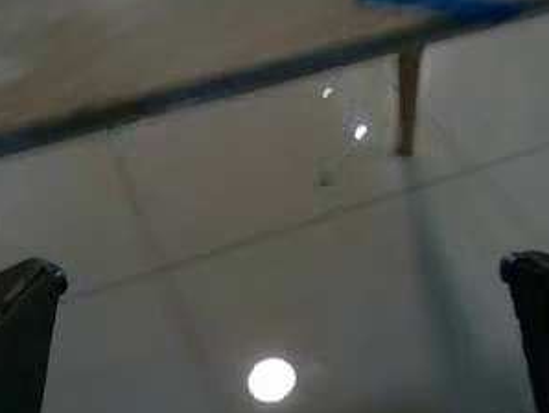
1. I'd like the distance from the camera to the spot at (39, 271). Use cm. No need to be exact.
Maybe 11 centimeters.
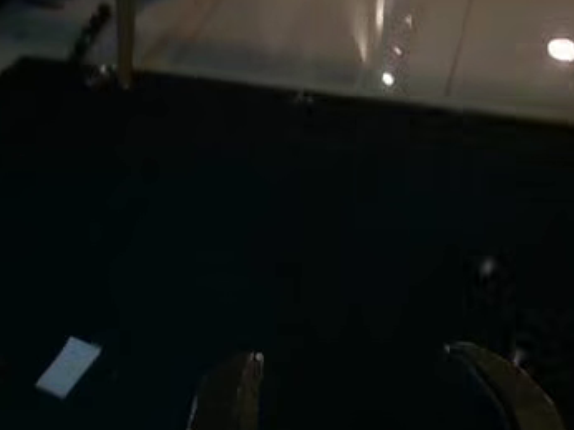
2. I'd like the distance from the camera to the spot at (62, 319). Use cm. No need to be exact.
Maybe 100 centimeters.
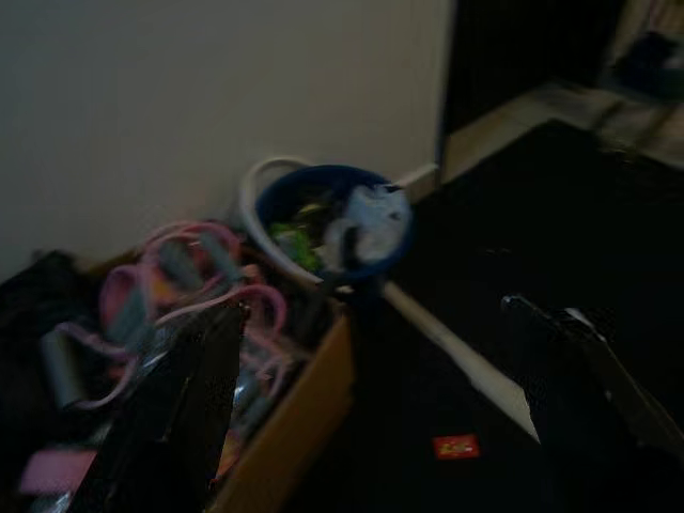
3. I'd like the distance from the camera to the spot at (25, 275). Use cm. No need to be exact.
Maybe 65 centimeters.
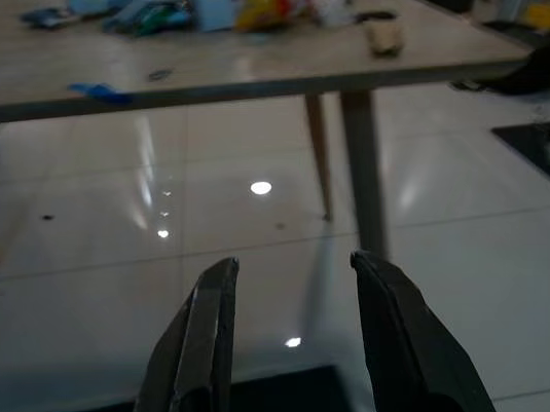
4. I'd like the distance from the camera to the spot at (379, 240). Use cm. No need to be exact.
Maybe 64 centimeters.
